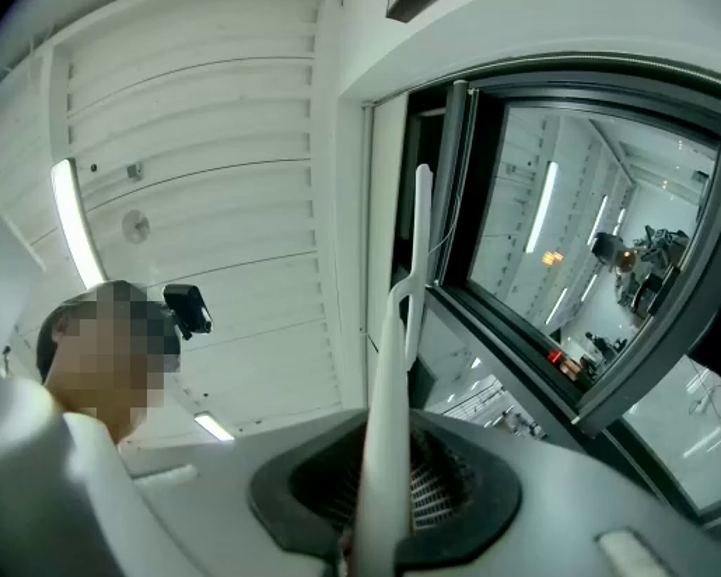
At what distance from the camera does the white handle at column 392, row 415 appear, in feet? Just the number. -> 0.3
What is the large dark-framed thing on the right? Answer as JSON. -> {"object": "window"}
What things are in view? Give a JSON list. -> ["person", "window", "ceiling", "ceiling lights", "long white bar", "black head-mounted device", "wall"]
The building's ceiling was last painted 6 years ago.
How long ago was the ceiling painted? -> 6 years ago
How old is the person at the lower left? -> I can't tell the person's age from this photo.
